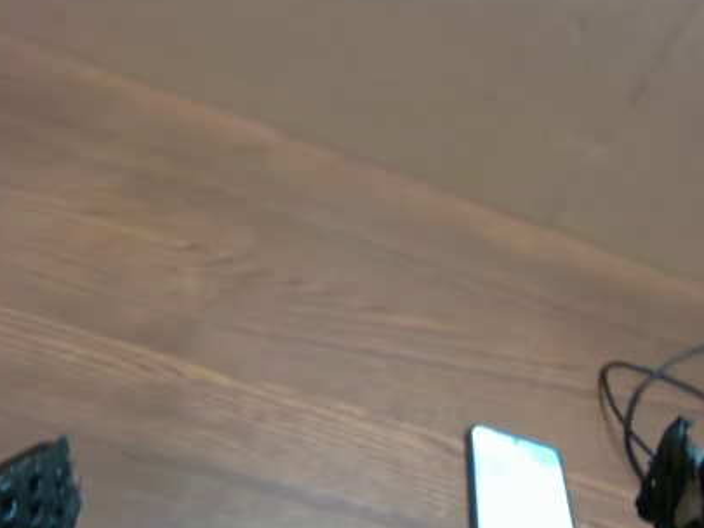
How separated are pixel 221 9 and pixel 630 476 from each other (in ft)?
1.942

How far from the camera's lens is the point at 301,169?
62.7cm

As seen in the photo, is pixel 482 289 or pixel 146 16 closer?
pixel 482 289

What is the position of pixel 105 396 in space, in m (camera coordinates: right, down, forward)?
(-0.153, 0.082, 0.346)

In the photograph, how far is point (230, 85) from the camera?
2.130 ft

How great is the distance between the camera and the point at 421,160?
2.262 ft

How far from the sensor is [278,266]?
0.493 meters

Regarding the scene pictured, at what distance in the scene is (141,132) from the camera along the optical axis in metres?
0.575

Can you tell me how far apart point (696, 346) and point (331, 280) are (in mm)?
434

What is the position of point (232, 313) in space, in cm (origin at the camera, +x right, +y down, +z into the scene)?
(-9.3, 3.8, 43.4)

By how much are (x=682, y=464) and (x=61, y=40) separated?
0.720m

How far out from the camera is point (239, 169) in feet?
1.918

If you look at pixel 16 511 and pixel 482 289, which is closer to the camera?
pixel 16 511

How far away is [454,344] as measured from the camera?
0.494m

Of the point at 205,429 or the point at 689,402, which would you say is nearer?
the point at 205,429

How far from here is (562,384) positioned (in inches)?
19.84

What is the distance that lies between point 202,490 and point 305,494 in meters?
0.062
